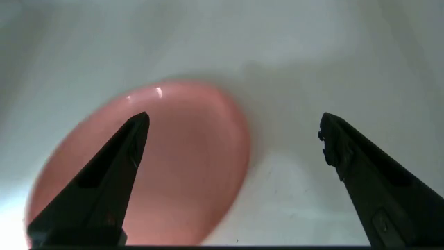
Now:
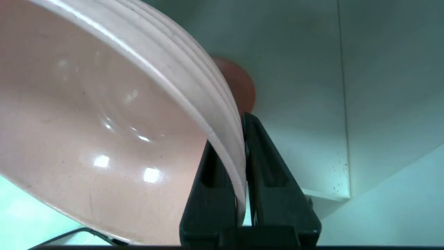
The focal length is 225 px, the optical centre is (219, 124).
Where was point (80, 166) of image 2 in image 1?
out of view
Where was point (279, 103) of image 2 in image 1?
[300, 163]
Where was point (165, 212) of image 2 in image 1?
out of view
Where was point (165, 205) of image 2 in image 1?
out of view
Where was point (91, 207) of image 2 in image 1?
out of view
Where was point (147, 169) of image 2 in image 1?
out of view
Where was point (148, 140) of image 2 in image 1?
out of view
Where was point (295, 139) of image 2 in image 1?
out of view
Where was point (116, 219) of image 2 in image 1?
out of view
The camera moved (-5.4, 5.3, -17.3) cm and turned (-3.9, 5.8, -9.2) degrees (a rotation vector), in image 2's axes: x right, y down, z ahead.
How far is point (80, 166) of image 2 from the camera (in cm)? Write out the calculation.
In image 1: out of view, so can't triangulate
Depth ≈ 16.0 cm
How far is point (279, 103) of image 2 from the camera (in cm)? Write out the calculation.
In image 1: (300, 163)
Lens distortion: small
Corrected for the turn = (300, 163) rotated by (3.9, -5.8, 9.2) degrees = (269, 157)
Disparity in y = 157 − 103 = 54 px
Pixels from centre = 157 − 124 = 33 px
Depth = (focal length × move down − pixels from centre × move ahead) / disparity = (225 × 5.3 − 33 × (-17.3)) / 54 = (1192.5 − (-570.9)) / 54 = 1763.4 / 54 = 32.7 cm
